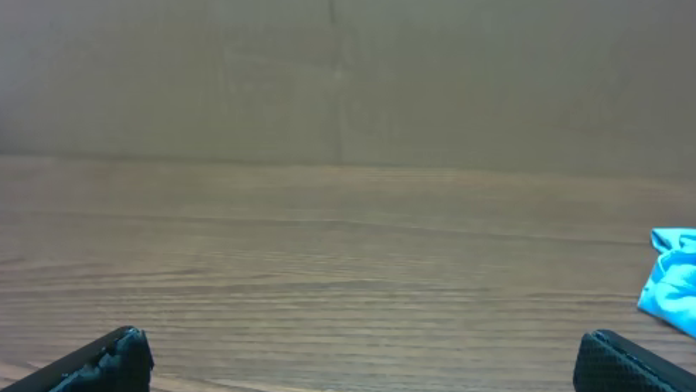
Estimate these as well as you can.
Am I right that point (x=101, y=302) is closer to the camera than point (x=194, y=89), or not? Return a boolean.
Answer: True
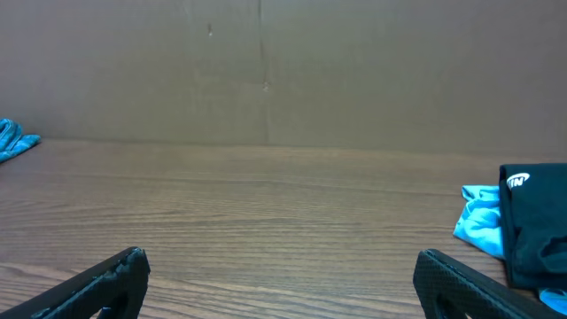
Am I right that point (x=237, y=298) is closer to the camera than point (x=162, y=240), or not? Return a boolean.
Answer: True
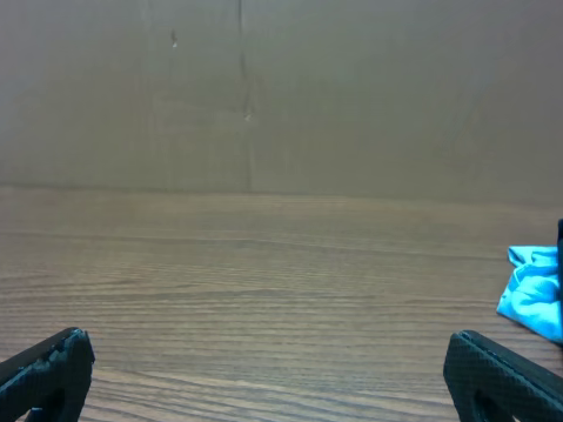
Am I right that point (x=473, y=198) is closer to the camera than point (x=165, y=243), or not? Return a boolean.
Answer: False
